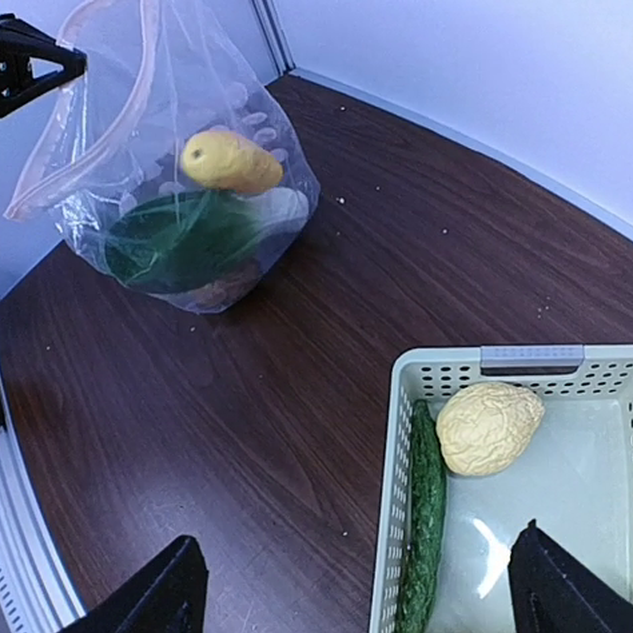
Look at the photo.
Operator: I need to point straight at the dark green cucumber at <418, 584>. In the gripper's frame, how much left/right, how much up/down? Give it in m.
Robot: Right: 0.049 m and down: 0.211 m.
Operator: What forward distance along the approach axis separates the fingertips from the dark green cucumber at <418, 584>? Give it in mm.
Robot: 127 mm.
